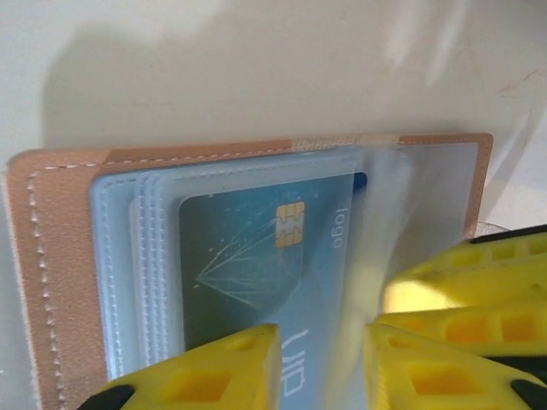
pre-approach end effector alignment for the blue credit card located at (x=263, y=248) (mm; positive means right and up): (-14, 22)
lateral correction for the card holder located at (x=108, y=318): left
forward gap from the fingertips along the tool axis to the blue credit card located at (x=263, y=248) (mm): 8
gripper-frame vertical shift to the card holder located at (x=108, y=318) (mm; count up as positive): 17
